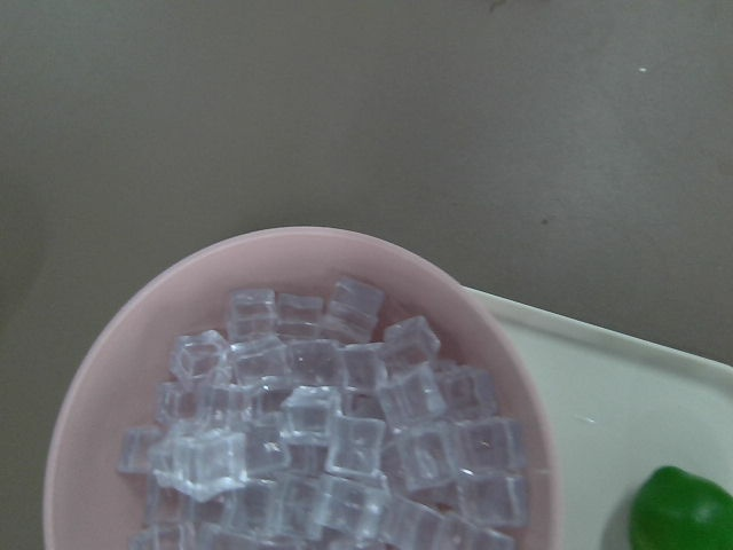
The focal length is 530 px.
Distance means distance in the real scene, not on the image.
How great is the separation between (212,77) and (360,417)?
0.264 metres

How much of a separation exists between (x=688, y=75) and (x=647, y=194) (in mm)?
88

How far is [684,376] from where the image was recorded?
0.934 ft

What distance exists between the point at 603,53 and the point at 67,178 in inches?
14.51

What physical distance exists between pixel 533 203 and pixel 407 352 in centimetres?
13.7

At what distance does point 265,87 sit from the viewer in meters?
0.365

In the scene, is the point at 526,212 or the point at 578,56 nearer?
the point at 526,212

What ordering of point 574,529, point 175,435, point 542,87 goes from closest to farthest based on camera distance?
point 175,435 → point 574,529 → point 542,87

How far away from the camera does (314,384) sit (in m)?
0.248

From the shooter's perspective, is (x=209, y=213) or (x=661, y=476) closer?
(x=661, y=476)

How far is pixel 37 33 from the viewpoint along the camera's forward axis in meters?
0.399

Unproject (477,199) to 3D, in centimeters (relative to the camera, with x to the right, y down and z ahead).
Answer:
(6.7, -4.5, 32.7)

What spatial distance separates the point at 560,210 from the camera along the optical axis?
32.0cm

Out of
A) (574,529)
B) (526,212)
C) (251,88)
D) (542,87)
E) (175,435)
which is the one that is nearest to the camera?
(175,435)

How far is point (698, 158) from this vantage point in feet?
1.050

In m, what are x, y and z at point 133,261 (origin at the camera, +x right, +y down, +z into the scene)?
(-0.151, -0.007, 0.340)

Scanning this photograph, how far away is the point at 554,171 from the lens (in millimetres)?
327

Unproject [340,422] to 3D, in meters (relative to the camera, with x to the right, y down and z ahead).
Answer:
(-0.012, 0.066, 0.235)

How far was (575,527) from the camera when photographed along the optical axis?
271 mm

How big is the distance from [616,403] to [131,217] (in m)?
0.316

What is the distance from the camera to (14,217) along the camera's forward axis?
0.358 meters

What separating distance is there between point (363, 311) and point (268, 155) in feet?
0.495

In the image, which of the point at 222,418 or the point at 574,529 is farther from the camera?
the point at 574,529
